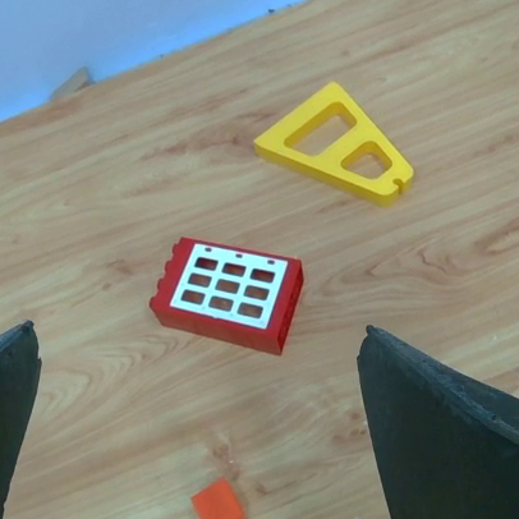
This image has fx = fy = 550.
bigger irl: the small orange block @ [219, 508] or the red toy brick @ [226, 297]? the red toy brick
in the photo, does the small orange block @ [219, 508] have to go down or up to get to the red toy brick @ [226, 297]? up
